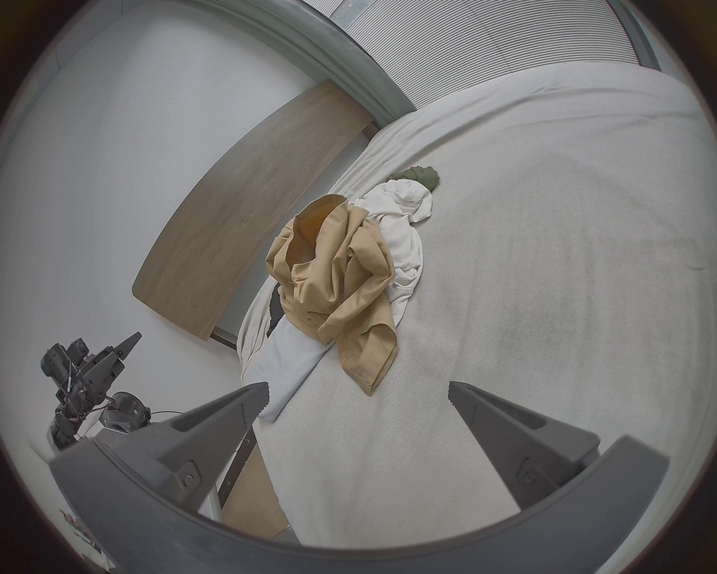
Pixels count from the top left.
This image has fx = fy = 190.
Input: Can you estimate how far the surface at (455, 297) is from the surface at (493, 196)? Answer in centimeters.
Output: 16 centimeters
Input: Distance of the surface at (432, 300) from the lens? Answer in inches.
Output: 8 inches
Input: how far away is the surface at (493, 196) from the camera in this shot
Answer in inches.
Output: 8 inches
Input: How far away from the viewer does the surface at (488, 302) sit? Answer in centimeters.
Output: 16 centimeters
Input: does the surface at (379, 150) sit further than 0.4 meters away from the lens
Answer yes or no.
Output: yes
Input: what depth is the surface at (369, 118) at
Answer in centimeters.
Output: 95 centimeters
